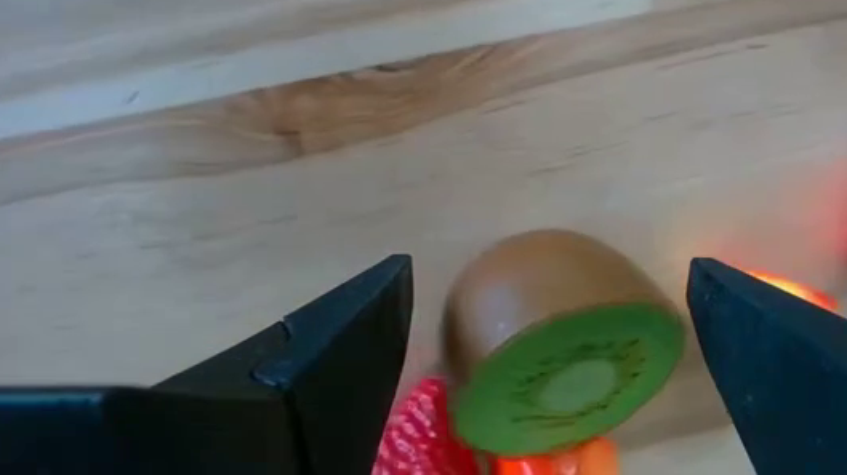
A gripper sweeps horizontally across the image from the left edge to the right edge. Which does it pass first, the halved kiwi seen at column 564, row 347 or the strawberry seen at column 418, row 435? the strawberry
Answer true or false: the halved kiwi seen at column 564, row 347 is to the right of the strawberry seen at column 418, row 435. true
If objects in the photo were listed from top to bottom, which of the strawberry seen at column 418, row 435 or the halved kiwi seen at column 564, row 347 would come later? the strawberry
